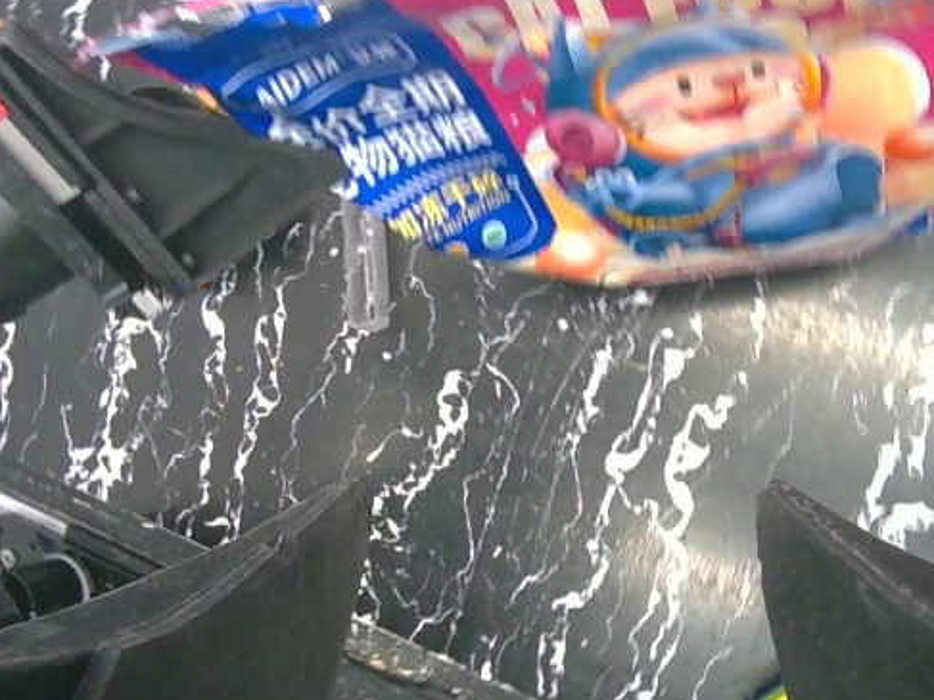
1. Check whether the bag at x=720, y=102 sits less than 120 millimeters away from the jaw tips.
No.
